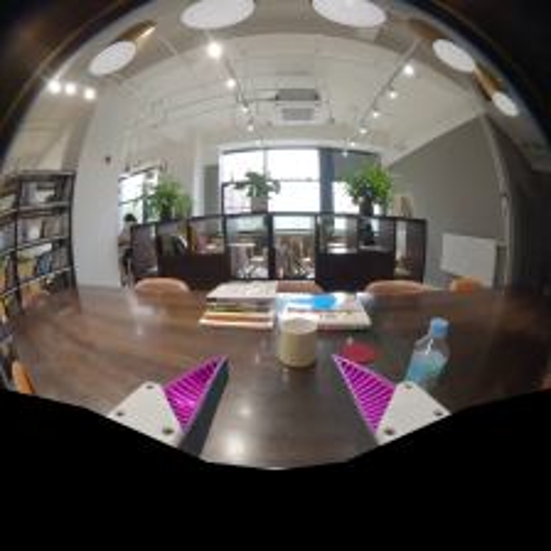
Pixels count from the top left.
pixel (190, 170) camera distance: 5.393 metres
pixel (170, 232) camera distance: 2.142 metres
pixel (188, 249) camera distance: 1.895 metres
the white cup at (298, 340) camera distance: 0.436 metres
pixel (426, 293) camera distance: 0.893 metres
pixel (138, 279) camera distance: 2.015 metres
